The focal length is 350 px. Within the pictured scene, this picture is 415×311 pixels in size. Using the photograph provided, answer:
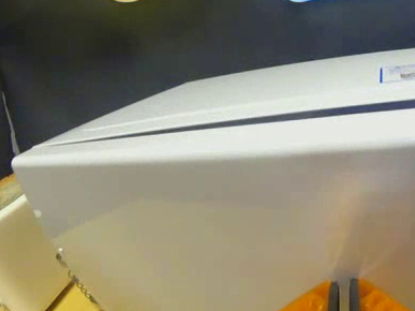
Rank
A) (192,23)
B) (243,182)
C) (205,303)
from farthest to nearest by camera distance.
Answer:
(192,23) → (205,303) → (243,182)

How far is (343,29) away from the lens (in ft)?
1.45

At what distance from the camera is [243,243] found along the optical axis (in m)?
0.15

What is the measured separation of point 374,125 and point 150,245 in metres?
0.14

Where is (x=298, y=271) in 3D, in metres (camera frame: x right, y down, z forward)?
(0.037, 0.060, 0.146)

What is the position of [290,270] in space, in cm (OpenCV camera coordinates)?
(3.4, 6.0, 14.8)

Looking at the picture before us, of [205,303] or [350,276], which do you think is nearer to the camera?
[350,276]

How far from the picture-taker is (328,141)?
111 mm

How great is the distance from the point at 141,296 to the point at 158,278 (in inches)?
1.72

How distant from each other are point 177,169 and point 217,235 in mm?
39

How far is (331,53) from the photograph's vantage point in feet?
1.52

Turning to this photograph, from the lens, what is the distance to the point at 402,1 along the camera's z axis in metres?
0.38

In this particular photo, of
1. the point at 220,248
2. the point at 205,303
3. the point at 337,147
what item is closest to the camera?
the point at 337,147

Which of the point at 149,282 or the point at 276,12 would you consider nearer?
the point at 149,282

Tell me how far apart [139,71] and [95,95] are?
137mm

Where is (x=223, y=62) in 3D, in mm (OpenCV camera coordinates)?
(19, -170, 558)

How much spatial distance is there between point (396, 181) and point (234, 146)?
6.0 centimetres

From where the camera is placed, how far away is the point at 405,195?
0.11m

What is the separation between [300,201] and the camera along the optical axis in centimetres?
12.6

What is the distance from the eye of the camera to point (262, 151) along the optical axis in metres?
0.12

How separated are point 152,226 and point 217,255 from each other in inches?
1.45

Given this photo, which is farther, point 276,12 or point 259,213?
point 276,12

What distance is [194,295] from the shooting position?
19.7 centimetres
